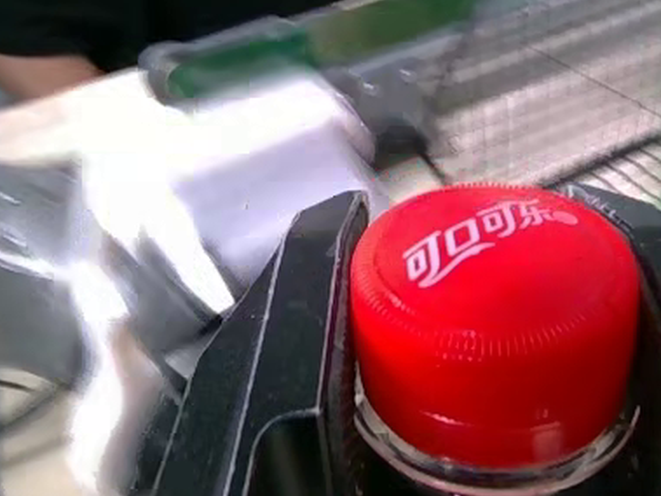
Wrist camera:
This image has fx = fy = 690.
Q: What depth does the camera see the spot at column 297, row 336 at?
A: 6.7 cm
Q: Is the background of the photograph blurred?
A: Yes, the background is visibly blurred.
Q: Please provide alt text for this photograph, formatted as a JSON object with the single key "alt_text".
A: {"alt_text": "A bottle with a red cap bearing white Chinese lettering, held between black gripper jaws, with a blurred, brightly lit background."}
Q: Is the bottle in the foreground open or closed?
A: The bottle is closed, as its cap is in place.
